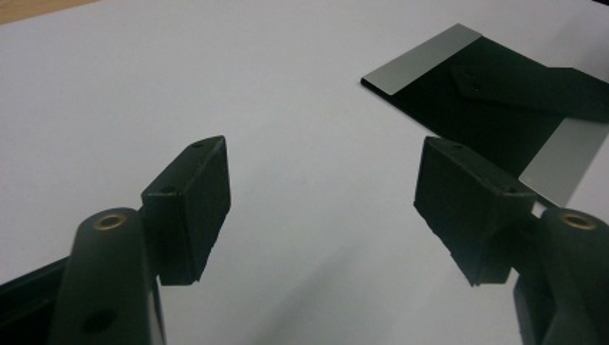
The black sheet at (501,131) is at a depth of 0.233 m.
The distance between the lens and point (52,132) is 0.194 m.
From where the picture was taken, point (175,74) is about 0.244 m away.
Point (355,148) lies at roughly 0.210 m from the camera.
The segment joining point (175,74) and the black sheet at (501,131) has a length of 0.254 m.
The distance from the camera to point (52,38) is 0.261 m.
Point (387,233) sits 0.171 m from the camera.
